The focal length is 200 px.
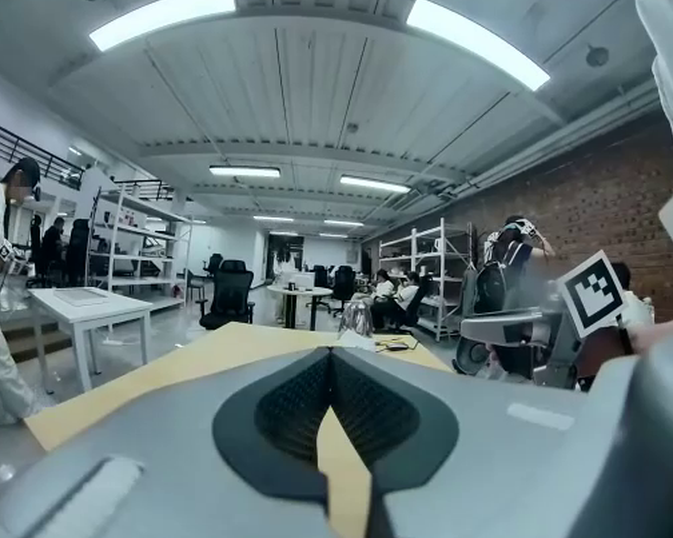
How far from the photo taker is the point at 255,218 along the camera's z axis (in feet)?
16.363

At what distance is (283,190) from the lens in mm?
4360

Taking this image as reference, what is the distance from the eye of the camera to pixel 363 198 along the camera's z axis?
4615 millimetres

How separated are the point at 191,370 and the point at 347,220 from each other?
4.932m

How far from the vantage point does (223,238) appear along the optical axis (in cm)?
487.5

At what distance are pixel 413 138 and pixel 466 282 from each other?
2202 mm

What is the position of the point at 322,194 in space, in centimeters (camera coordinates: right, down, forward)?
(-31.9, -175.3, 448.5)

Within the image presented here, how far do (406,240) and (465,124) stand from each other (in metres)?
2.833

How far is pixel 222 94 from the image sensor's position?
150.8 centimetres

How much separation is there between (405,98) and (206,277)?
18.568 ft

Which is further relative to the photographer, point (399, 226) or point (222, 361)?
point (399, 226)

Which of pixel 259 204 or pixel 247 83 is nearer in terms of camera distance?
pixel 247 83

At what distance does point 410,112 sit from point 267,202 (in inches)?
155.11

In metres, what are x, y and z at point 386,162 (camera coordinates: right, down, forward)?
(0.773, -1.600, 2.749)

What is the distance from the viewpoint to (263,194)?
4.285 metres

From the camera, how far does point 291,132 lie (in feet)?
7.563

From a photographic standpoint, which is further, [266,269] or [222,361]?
[266,269]

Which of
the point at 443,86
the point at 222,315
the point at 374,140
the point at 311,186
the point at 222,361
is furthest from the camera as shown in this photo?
the point at 311,186

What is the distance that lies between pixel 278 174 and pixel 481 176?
3.082 m

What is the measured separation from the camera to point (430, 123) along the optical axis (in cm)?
196.1

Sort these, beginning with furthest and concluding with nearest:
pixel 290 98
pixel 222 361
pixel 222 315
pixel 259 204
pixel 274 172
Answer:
pixel 259 204
pixel 274 172
pixel 222 315
pixel 290 98
pixel 222 361

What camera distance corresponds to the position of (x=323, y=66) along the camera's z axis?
128.4 centimetres

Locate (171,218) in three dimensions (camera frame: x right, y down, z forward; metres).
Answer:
(-3.161, -0.931, 3.081)
